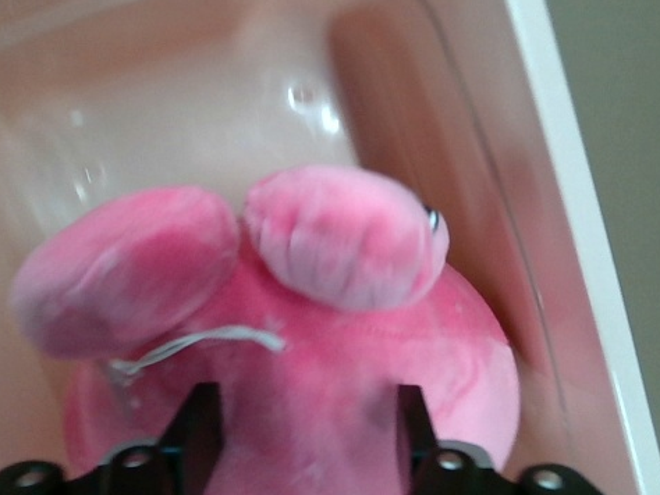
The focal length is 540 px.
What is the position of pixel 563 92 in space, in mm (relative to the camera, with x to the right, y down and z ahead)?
(77, -51, 171)

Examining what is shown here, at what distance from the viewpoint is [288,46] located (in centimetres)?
26.8

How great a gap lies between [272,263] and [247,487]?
0.067 m

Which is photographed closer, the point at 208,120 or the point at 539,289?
the point at 539,289

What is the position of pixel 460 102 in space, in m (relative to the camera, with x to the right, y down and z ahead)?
(0.054, -0.060, 0.219)

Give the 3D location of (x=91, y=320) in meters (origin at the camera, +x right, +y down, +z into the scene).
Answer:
(-0.070, 0.021, 0.161)

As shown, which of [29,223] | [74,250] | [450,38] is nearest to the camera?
[74,250]

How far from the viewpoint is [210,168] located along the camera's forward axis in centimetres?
27.7

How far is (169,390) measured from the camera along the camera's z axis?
170 millimetres

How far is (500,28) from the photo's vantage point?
0.565ft

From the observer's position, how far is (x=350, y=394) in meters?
0.170

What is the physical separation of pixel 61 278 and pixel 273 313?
63 millimetres

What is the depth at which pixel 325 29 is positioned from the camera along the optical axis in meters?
0.267

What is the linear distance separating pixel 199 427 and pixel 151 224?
0.063 meters

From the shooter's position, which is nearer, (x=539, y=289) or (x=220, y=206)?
(x=220, y=206)

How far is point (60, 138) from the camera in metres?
0.259

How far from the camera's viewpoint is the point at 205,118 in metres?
0.271

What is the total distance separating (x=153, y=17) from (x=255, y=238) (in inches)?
4.72

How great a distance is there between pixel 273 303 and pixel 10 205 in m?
0.161

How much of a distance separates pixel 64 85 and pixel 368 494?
21.5 cm

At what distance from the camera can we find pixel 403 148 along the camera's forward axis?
280mm

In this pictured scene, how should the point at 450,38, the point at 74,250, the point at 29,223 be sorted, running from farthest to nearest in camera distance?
1. the point at 29,223
2. the point at 450,38
3. the point at 74,250

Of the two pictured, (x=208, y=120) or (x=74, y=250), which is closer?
(x=74, y=250)
